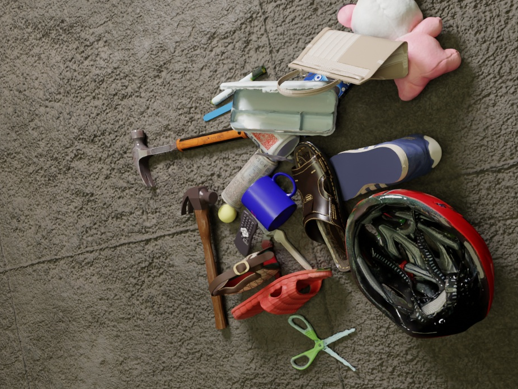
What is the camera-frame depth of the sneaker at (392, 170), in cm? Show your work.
Opposite edges: (336, 177), (439, 144)
True span across the view ≈ 19.8 cm
Span in the image = √((439 − 336)² + (177 − 144)²) = 108 px
Focal length ≈ 520 px
Distance = focal length × true span ÷ span in the image = 520 × 19.8 ÷ 108 = 95.3 cm
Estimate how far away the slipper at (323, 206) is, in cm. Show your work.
Opposite edges: (311, 143), (339, 270)
True span across the view ≈ 24.9 cm
Span in the image = √((339 − 311)² + (270 − 143)²) = 130 px
Distance = focal length × true span ÷ span in the image = 520 × 24.9 ÷ 130 = 99.6 cm
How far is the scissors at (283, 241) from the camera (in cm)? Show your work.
Opposite edges: (255, 218), (312, 270)
True span across the view ≈ 16.3 cm
Span in the image = √((312 − 255)² + (270 − 218)²) = 77 px
Distance = focal length × true span ÷ span in the image = 520 × 16.3 ÷ 77 = 110.1 cm
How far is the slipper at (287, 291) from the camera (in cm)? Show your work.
Opposite edges: (240, 319), (317, 269)
True span across the view ≈ 18.5 cm
Span in the image = √((317 − 240)² + (319 − 269)²) = 92 px
Distance = focal length × true span ÷ span in the image = 520 × 18.5 ÷ 92 = 104.6 cm
